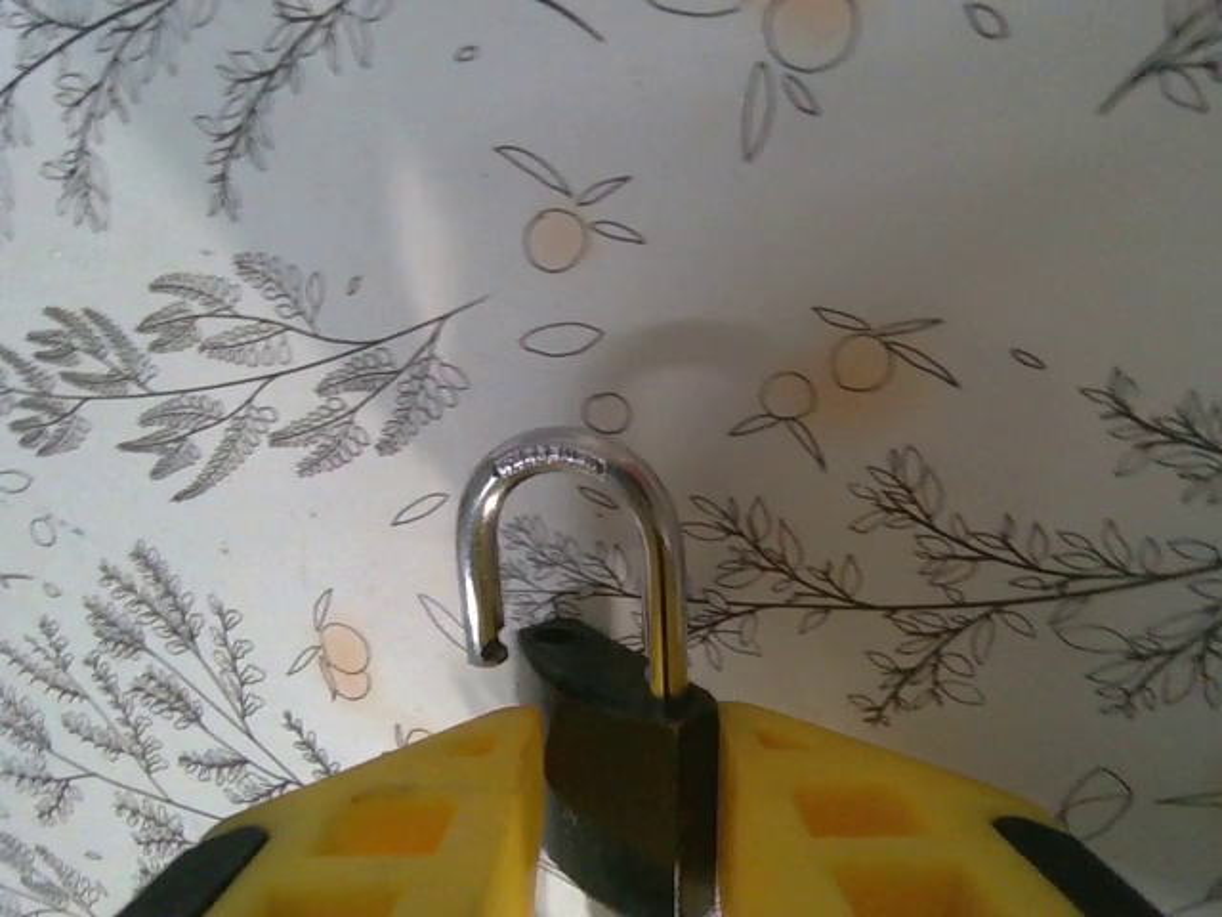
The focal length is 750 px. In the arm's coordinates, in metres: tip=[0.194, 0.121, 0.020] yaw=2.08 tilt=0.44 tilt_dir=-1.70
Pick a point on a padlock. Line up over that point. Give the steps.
Padlock: at (602, 677)
Going straight down, the gripper lands at: (626, 742)
Offset right in the picture ≈ -0.002 m
Offset up in the picture ≈ 0.009 m
Picture right, in the arm's axes = (cos(yaw), sin(yaw)) = (cos(2.08), sin(2.08)) = (-0.487, 0.873)
Picture up, in the arm's axes = (-sin(yaw), cos(yaw)) = (-0.873, -0.487)
Move = offset right × picture right + offset up × picture up = -0.002 × (-0.487, 0.873) + 0.009 × (-0.873, -0.487) = (-0.007, -0.006) m
New position = tip + move = (0.194, 0.121) + (-0.007, -0.006) = (0.187, 0.115) m
Length of the move = √((-0.007)² + (-0.006)²) = 0.009 m
Already lined up (within 0.02 m)? 0.009 < 0.02, so yes
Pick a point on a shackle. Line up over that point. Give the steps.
Shackle: at (568, 461)
Going straight down, the gripper lands at: (626, 742)
Offset right in the picture ≈ -0.006 m
Offset up in the picture ≈ 0.036 m
Picture right, in the arm's axes = (cos(yaw), sin(yaw)) = (cos(2.08), sin(2.08)) = (-0.487, 0.873)
Picture up, in the arm's axes = (-sin(yaw), cos(yaw)) = (-0.873, -0.487)
Move = offset right × picture right + offset up × picture up = -0.006 × (-0.487, 0.873) + 0.036 × (-0.873, -0.487) = (-0.029, -0.023) m
New position = tip + move = (0.194, 0.121) + (-0.029, -0.023) = (0.165, 0.098) m
Length of the move = √((-0.029)² + (-0.023)²) = 0.037 m
Already lined up (within 0.02 m)? 0.037 ≥ 0.02, so no
